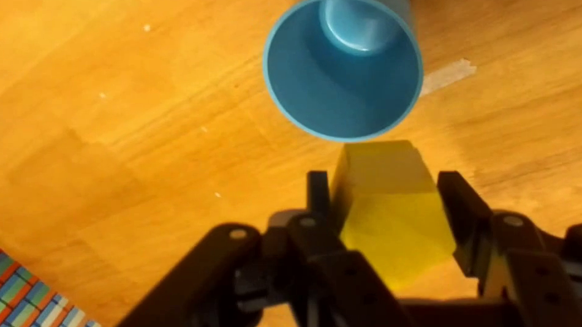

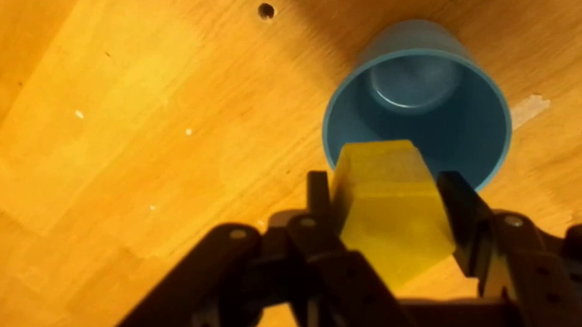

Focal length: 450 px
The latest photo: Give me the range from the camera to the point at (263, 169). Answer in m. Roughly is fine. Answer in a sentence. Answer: The point at (263, 169) appears at a camera distance of 0.31 m.
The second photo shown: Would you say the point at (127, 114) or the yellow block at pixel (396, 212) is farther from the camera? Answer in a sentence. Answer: From the camera's viewpoint, the farther of the point at (127, 114) and the yellow block at pixel (396, 212) is the point at (127, 114).
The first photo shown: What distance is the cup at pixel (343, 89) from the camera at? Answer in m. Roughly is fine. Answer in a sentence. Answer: Along the camera's viewing axis, the cup at pixel (343, 89) is 0.26 m out.
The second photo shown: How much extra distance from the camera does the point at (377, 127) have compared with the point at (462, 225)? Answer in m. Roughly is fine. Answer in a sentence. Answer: The point at (377, 127) sits deeper in the scene than the point at (462, 225), by 0.10 m.
